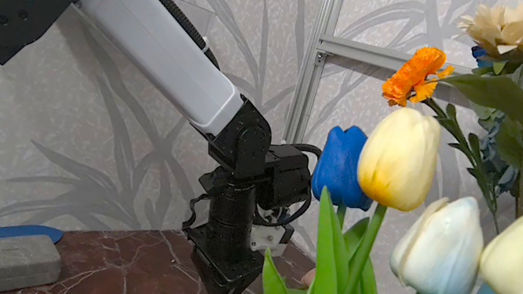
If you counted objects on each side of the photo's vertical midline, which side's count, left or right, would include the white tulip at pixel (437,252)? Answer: right
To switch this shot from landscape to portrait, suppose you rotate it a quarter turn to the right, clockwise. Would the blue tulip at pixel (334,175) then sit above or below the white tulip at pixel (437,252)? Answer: above
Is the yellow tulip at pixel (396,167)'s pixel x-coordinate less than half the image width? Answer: no
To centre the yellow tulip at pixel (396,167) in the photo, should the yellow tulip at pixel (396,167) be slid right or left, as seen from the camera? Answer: left
